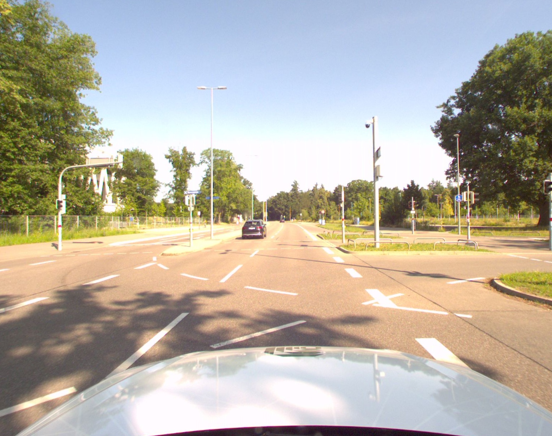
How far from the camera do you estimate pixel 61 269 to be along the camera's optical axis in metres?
12.4

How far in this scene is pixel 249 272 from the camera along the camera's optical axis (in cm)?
996

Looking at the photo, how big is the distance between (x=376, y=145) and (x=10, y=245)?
24.3 m

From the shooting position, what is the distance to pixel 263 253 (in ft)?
51.0

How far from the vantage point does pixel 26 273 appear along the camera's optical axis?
11621 millimetres

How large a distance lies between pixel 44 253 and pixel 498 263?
22.8 meters

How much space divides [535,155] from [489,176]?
4.56 meters

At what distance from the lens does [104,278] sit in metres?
9.80

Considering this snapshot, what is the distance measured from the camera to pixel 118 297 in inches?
281

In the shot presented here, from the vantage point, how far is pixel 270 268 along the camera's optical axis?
10.6m

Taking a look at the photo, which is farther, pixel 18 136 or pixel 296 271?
pixel 18 136

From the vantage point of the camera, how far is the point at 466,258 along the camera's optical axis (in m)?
12.4

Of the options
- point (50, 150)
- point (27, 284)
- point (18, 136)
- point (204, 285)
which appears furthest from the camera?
point (50, 150)

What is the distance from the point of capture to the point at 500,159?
105ft

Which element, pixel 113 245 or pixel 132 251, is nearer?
pixel 132 251

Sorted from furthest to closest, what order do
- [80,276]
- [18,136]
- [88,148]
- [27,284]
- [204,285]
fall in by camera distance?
[88,148] → [18,136] → [80,276] → [27,284] → [204,285]

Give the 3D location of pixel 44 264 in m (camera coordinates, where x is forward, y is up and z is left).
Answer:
(14.35, -1.86, 9.29)

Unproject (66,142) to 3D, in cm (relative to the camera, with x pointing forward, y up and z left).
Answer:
(3939, 829, 2319)

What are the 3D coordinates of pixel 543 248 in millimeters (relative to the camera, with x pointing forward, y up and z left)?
(15647, -1407, -12469)

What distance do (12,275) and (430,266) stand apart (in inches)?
524

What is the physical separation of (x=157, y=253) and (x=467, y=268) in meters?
13.7

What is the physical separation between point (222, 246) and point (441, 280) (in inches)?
590

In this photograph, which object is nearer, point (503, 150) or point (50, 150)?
point (503, 150)
